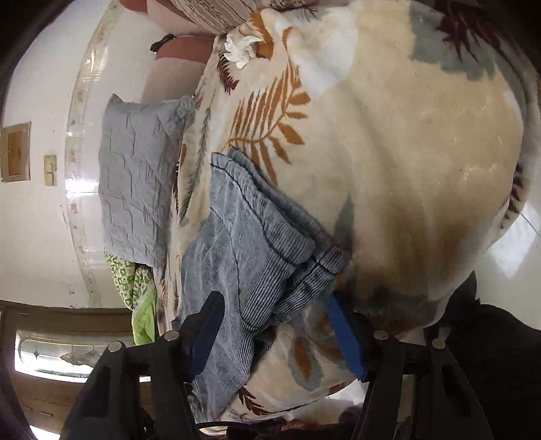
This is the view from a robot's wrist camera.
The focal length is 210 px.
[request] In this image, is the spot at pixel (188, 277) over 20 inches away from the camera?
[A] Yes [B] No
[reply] [B]
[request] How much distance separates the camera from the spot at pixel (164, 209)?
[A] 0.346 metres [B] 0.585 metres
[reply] [B]
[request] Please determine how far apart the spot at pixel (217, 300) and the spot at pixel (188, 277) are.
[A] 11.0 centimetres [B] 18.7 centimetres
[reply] [B]
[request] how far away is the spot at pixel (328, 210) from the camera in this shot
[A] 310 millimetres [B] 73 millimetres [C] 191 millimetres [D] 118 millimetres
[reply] [D]
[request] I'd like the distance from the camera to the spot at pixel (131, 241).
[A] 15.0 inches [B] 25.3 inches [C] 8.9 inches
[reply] [B]
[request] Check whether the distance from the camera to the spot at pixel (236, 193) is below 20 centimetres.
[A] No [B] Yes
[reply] [B]
